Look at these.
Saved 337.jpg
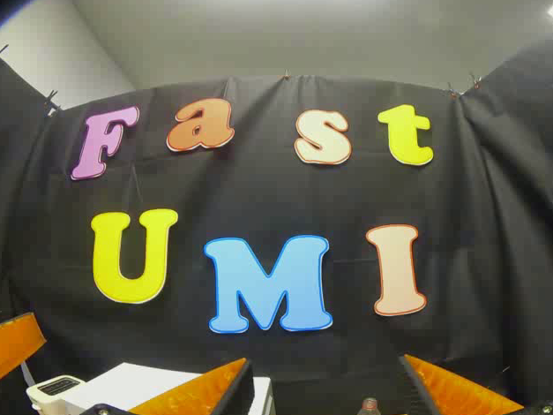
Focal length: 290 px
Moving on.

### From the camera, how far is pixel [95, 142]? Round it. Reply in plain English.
About 84 centimetres from the camera.

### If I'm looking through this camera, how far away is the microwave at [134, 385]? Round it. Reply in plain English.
The camera is 45 centimetres from the microwave at [134, 385].

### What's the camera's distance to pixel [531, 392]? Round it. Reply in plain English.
Its depth is about 38 centimetres.

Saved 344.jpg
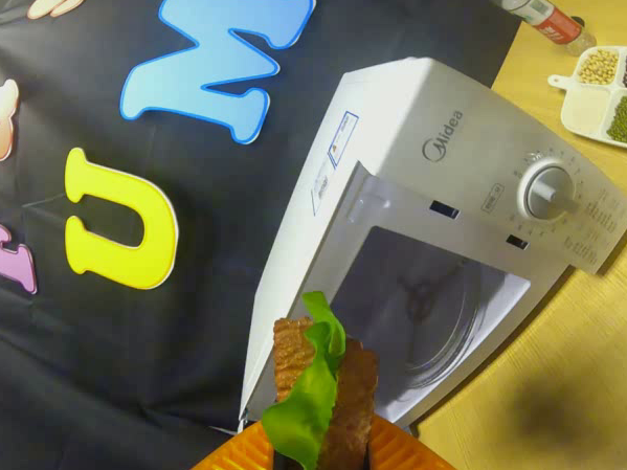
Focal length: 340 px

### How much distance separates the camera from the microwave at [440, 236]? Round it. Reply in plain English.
Its depth is about 22 centimetres.

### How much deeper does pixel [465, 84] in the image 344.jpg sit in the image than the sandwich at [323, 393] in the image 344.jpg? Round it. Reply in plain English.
The gap is 5 centimetres.

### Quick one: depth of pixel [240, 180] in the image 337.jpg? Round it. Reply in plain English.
82 centimetres, roughly.

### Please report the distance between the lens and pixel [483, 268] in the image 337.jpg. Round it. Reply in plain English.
Close to 69 centimetres.

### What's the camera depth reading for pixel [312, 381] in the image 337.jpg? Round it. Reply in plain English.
Depth: 64 centimetres.

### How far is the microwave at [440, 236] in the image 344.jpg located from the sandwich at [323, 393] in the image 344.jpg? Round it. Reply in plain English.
Estimated: 16 centimetres.

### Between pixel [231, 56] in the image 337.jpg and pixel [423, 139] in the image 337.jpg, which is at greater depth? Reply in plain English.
Pixel [231, 56] in the image 337.jpg sits farther back.

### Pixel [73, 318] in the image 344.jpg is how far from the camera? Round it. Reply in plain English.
67 centimetres, roughly.

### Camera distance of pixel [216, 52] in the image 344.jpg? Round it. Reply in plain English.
49 centimetres, roughly.

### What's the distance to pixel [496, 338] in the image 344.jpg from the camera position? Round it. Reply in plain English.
Depth: 30 centimetres.

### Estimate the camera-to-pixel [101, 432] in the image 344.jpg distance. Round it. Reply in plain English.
About 68 centimetres from the camera.

